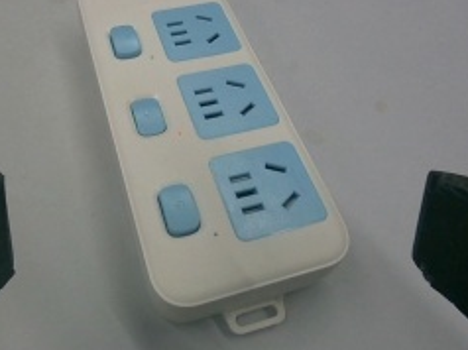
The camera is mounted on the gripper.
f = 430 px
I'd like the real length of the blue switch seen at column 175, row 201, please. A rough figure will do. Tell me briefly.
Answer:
close to 0.02 meters
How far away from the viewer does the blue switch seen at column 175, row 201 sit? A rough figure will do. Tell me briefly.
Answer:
Depth: 0.15 meters.
